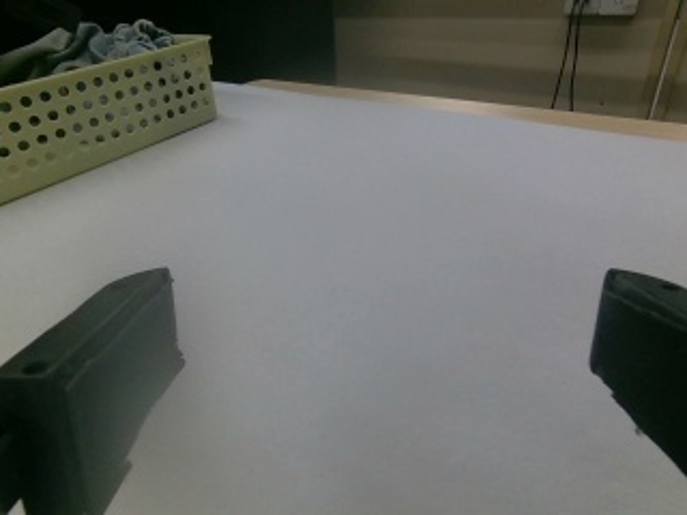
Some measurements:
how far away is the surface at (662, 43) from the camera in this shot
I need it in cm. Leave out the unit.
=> 120.1
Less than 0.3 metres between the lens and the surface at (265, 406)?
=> Yes.
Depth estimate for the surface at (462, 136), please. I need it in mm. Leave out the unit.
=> 396
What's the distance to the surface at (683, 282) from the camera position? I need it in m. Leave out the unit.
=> 0.224
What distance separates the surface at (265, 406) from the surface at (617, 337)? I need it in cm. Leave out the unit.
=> 13.9
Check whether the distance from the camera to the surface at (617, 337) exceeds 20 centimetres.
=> No.
